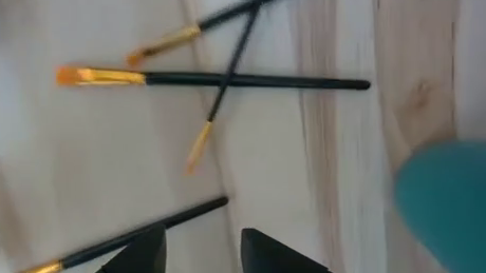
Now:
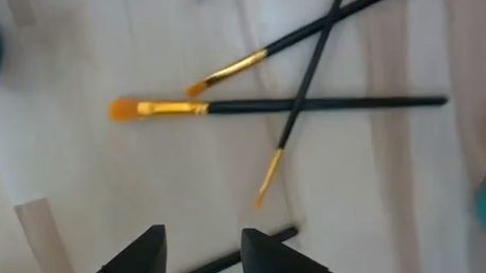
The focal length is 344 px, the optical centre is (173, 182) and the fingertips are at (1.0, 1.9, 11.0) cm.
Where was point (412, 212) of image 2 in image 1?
[336, 192]
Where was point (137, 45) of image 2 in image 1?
[82, 13]
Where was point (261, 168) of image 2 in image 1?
[190, 137]
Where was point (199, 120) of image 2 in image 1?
[136, 90]
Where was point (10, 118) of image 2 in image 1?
out of view
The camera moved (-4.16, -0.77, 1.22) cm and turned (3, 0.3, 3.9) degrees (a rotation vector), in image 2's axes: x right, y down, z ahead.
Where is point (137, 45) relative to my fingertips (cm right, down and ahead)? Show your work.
In image 1: (82, 13)
Lens distortion: small
Corrected for the turn = (82, 13) rotated by (-3, -0.3, -3.9) degrees = (72, 41)
Shift in x = 72 − 137 = -65 px
Pixels from centre = 72 − 173 = -101 px
Depth = (focal length × move right − pixels from centre × move ahead) ÷ shift = (344 × (-4.16) − (-101) × 1.22) ÷ (-65) = (-1431.04 − (-123.22)) ÷ (-65) = -1307.82 ÷ (-65) = 20.1 cm
Right of the camera = (x − centre x) × depth ÷ focal length = (137 − 173) × 20.1 ÷ 344 = -2.1 cm
Down from the camera = (y − centre y) × depth ÷ focal length = (45 − 182) × 20.1 ÷ 344 = -8.0 cm
From the fingertips = (right, down, depth) − fingertips = (-2.1, -8.0, 20.1) − (1.0, 1.9, 11.0) = (-3.1, -9.9, 9.1) cm
Between the fingers? no
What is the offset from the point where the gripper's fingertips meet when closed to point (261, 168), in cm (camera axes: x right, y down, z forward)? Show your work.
In image 1: (190, 137)
Lens distortion: small
Corrected for the turn = (190, 137) rotated by (-3, -0.3, -3.9) degrees = (186, 154)
Shift in x = 186 − 261 = -75 px
Pixels from centre = 186 − 173 = 13 px
Depth = (focal length × move right − pixels from centre × move ahead) ÷ shift = (344 × (-4.16) − 13 × 1.22) ÷ (-75) = (-1431.04 − 15.86) ÷ (-75) = -1446.9 ÷ (-75) = 19.3 cm
Right of the camera = (x − centre x) × depth ÷ focal length = (261 − 173) × 19.3 ÷ 344 = 4.9 cm
Down from the camera = (y − centre y) × depth ÷ focal length = (168 − 182) × 19.3 ÷ 344 = -0.8 cm
From the fingertips = (right, down, depth) − fingertips = (4.9, -0.8, 19.3) − (1.0, 1.9, 11.0) = (3.9, -2.7, 8.3) cm
Between the fingers? no
